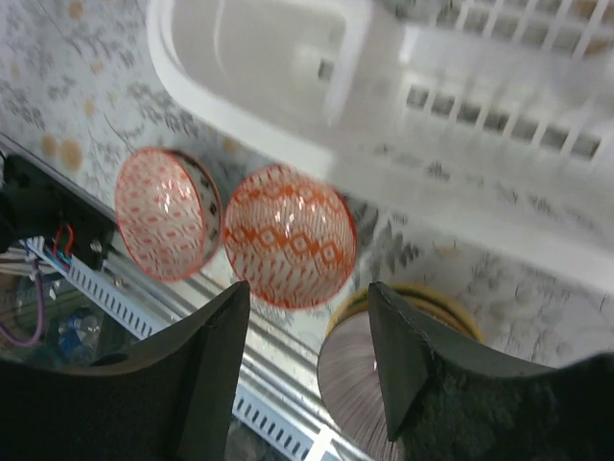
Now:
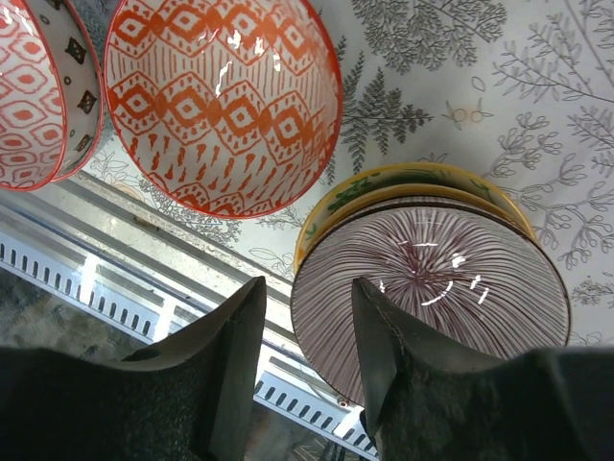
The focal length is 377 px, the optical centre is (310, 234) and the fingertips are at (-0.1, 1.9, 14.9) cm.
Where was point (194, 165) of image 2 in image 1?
[268, 272]
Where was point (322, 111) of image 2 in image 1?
[348, 247]
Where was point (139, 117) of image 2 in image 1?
[239, 242]
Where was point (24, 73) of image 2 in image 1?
[176, 211]
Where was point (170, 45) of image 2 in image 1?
[261, 203]
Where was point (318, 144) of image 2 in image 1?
[344, 266]
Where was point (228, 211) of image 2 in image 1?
[285, 303]
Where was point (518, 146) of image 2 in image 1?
[484, 274]
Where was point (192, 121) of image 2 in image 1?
[269, 245]
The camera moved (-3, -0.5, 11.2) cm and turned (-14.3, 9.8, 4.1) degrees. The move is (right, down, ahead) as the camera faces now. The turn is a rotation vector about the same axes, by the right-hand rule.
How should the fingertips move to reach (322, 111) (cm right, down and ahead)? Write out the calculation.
Same point in image 1: (348, 247)
Lens distortion: small
Without the rotation = (348, 247) rotated by (14.3, -9.8, -4.1) degrees = (281, 151)
Shift in x = 281 - 322 = -41 px
Pixels from centre = 281 - 310 = -29 px
Depth = (focal length × move right - pixels from centre × move ahead) / shift = (377 × (-3) - (-29) × 11.2) / (-41) = (-1131 - (-324.8)) / (-41) = -806.2 / (-41) = 19.7 cm
Right of the camera = (x - centre x) × depth / focal length = (322 - 310) × 19.7 / 377 = 0.6 cm
Down from the camera = (y - centre y) × depth / focal length = (111 - 234) × 19.7 / 377 = -6.4 cm
From the fingertips = (right, down, depth) - fingertips = (0.6, -6.4, 19.7) - (-0.1, 1.9, 14.9) = (0.7, -8.3, 4.8) cm
Between the fingers? no
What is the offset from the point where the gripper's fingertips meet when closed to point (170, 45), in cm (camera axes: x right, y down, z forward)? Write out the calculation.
Same point in image 1: (261, 203)
Lens distortion: small
Without the rotation = (261, 203) rotated by (14.3, -9.8, -4.1) degrees = (182, 107)
Shift in y = 107 - 45 = 62 px
Pixels from centre = 107 - 234 = -127 px
Depth = (focal length × move down - pixels from centre × move ahead) / shift = (377 × (-0.5) - (-127) × 11.2) / 62 = (-188.5 - (-1422.4)) / 62 = 1233.9 / 62 = 19.9 cm
Right of the camera ≈ -7.5 cm
Down from the camera ≈ -10.2 cm
From the fingertips = (right, down, depth) - fingertips = (-7.5, -10.2, 19.9) - (-0.1, 1.9, 14.9) = (-7.4, -12.1, 5.0) cm
Between the fingers? no
